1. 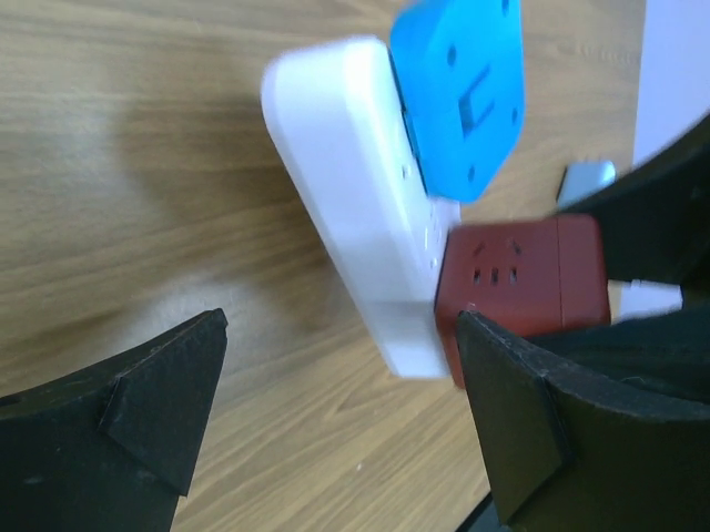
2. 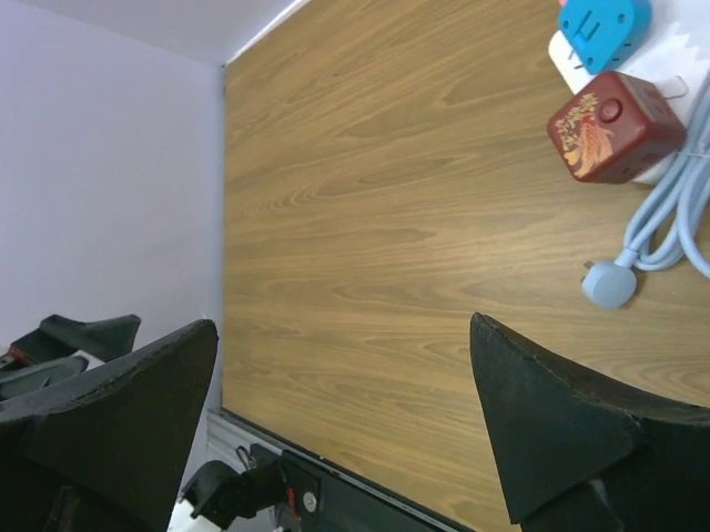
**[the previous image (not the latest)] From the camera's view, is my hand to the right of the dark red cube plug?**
No.

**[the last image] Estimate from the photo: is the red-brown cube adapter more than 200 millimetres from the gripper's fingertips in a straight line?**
Yes.

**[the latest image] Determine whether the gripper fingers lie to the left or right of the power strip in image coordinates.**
Left.

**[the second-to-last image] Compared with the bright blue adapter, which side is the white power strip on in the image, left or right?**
Left.

